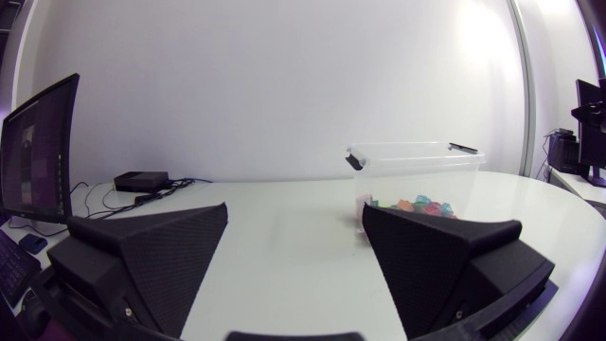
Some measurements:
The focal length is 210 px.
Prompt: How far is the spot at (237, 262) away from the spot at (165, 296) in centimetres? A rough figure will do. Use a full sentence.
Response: Measured point to point, the spot at (237, 262) and the spot at (165, 296) are 34 cm apart.

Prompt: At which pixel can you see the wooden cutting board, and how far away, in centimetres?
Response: I don't see any wooden cutting board in this image.

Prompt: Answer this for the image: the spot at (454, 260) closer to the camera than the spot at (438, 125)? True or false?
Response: True

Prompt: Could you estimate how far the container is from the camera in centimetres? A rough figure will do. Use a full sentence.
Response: The camera sees the container at a depth of 33 cm.

